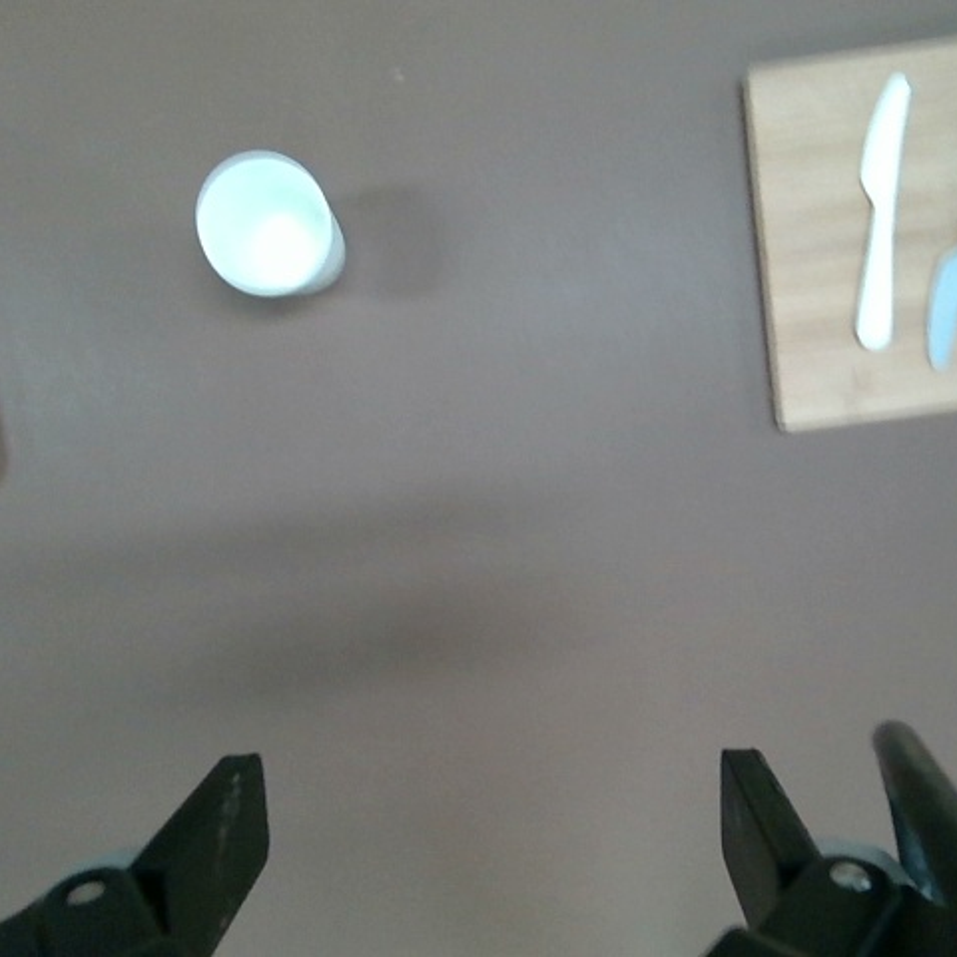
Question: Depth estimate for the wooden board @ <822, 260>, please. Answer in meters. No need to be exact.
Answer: The depth is 0.52 m.

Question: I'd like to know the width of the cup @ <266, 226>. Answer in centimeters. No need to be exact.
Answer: Around 8 cm, I'd say.

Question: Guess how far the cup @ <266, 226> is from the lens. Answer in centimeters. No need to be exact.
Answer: It's about 47 cm away.

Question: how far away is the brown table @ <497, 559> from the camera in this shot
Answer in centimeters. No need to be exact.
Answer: 55 cm or so.

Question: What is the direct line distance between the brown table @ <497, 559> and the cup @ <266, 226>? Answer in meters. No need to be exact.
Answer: It comes to 0.26 m.

